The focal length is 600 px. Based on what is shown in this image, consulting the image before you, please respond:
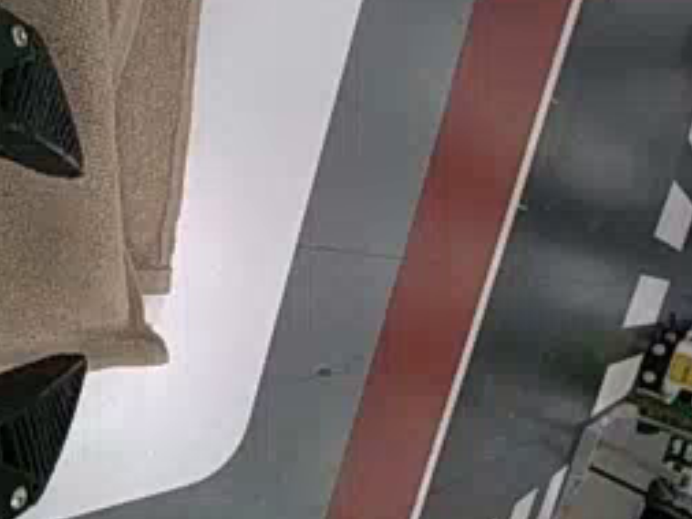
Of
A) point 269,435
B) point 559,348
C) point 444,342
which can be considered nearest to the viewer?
point 269,435

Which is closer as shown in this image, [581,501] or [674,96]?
[674,96]

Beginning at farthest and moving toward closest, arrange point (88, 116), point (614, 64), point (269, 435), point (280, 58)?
point (614, 64) → point (269, 435) → point (280, 58) → point (88, 116)

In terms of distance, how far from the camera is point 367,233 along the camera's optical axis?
1.944 meters

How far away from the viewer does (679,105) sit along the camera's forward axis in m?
5.168

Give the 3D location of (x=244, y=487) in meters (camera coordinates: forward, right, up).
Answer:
(1.805, -0.316, -0.706)

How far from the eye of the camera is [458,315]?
274.4cm

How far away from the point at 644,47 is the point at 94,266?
4.320 meters

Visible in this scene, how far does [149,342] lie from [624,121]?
4252 millimetres

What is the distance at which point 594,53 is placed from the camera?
10.383 ft

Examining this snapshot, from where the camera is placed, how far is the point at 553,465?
17.739ft

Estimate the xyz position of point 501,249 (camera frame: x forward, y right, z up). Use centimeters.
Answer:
(292.8, 73.9, 4.5)

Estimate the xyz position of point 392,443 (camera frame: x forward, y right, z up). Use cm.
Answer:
(258.7, 19.4, -79.9)

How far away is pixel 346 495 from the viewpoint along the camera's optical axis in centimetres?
237.3

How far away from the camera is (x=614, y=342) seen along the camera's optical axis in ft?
19.618

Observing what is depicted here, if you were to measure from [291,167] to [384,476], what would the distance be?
2461mm

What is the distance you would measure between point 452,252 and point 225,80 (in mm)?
2254

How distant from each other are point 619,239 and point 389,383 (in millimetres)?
3181

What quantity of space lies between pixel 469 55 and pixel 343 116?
2.375 ft

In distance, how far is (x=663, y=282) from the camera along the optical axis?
7.271 meters

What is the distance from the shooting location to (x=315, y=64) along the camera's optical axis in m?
0.370

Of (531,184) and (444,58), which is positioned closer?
(444,58)

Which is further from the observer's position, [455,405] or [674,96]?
[674,96]
